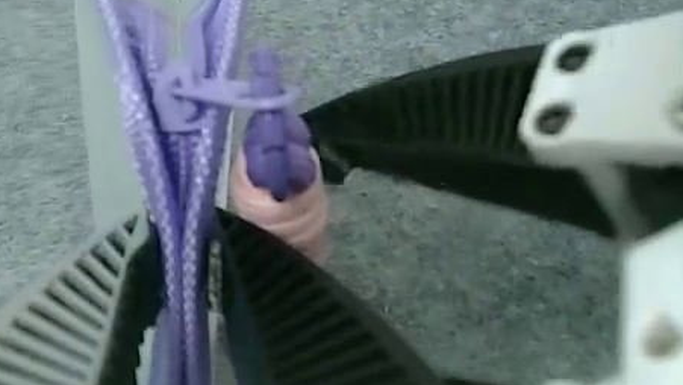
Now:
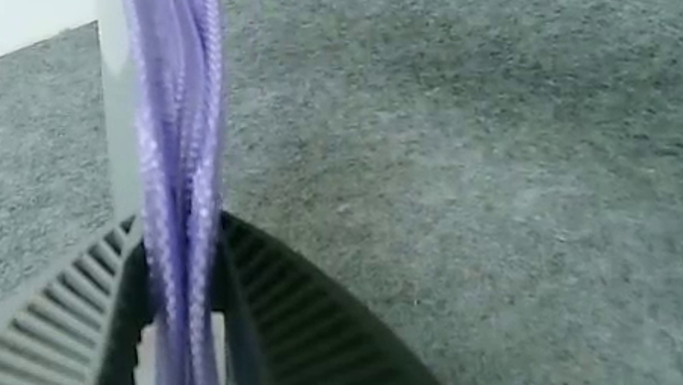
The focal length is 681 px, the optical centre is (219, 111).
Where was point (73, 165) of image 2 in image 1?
[54, 118]
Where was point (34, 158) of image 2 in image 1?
[14, 104]
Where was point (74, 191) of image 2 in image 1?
[55, 146]
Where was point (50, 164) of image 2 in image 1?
[31, 113]
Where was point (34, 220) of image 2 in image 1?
[11, 172]
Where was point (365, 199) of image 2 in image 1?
[348, 195]
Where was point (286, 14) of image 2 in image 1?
out of view
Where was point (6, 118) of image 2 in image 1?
out of view
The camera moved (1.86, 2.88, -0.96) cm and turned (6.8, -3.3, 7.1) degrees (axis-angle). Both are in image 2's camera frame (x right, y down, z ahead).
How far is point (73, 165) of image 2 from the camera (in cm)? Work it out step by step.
In image 1: (54, 118)
Lens distortion: small
With the camera's turn undone = (54, 118) rotated by (-6.8, 3.3, -7.1) degrees = (101, 217)
Shift in y = 217 - 165 = 52 px
Pixels from centre = 217 - 111 = 106 px
Depth = (focal length × move down - pixels from centre × move ahead) / shift = (681 × 2.88 - 106 × (-0.96)) / 52 = (1961.28 - (-101.76)) / 52 = 2063.04 / 52 = 39.7 cm
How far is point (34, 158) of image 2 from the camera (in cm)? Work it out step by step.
In image 1: (14, 104)
Lens distortion: small
With the camera's turn undone = (14, 104) rotated by (-6.8, 3.3, -7.1) degrees = (60, 207)
Shift in y = 207 - 158 = 49 px
Pixels from centre = 207 - 111 = 96 px
Depth = (focal length × move down - pixels from centre × move ahead) / shift = (681 × 2.88 - 96 × (-0.96)) / 49 = (1961.28 - (-92.16)) / 49 = 2053.44 / 49 = 41.9 cm
